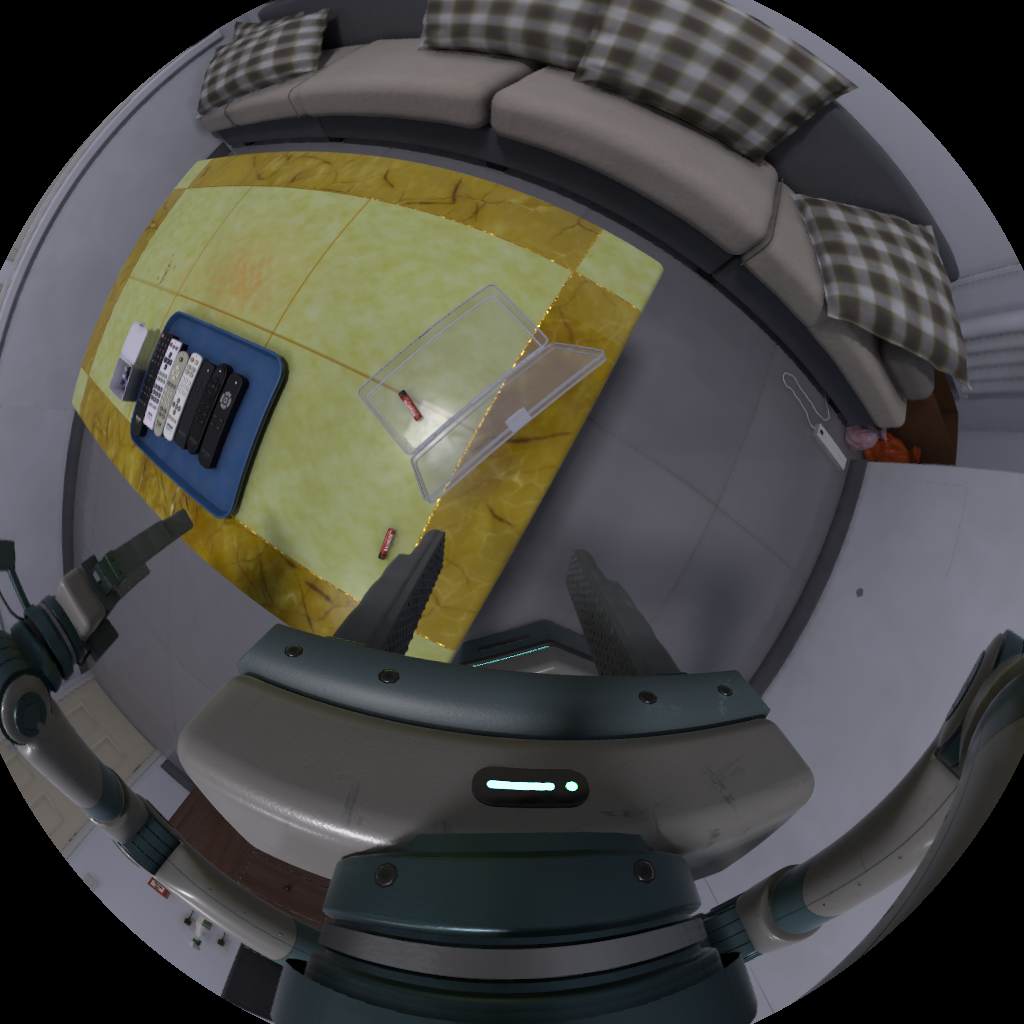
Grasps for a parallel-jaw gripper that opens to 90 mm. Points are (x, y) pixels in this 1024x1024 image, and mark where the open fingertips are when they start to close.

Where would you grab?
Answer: [[514, 403], [537, 430]]

